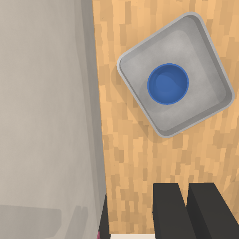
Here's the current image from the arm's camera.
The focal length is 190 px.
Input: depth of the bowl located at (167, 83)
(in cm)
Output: 39.6 cm
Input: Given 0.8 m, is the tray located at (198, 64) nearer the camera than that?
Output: yes
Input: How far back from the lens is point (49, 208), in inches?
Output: 10.5 in
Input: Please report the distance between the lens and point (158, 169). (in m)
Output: 0.481 m
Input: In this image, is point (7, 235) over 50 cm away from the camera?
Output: no
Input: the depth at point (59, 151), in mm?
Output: 301 mm
